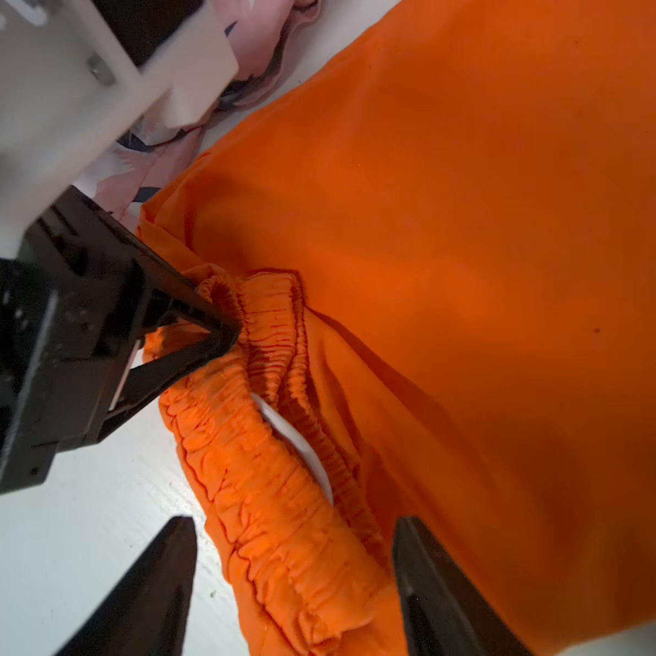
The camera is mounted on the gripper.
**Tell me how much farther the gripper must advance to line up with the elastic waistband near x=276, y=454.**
1.9 inches

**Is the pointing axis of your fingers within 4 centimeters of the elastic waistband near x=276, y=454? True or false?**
true

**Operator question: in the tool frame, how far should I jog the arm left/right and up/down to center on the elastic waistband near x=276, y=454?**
left by 0.3 inches / down by 0.8 inches

